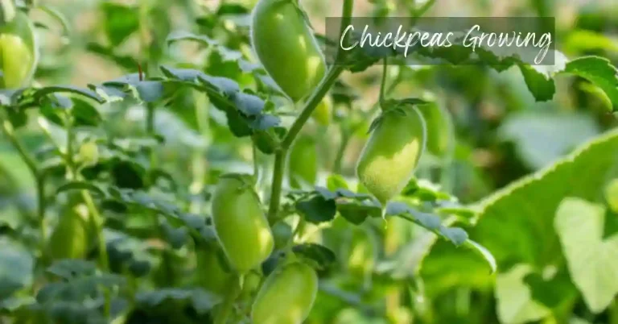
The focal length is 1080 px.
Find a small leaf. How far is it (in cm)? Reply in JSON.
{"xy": [67, 90], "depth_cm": 25.5}
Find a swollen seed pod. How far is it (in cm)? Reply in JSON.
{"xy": [392, 152], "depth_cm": 25.8}
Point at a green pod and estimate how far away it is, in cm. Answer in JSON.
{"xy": [241, 223], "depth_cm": 26.2}
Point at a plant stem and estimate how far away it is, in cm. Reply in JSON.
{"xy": [88, 206], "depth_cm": 33.0}
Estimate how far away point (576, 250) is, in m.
0.368
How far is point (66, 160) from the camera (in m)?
0.323
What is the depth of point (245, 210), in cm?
26.3
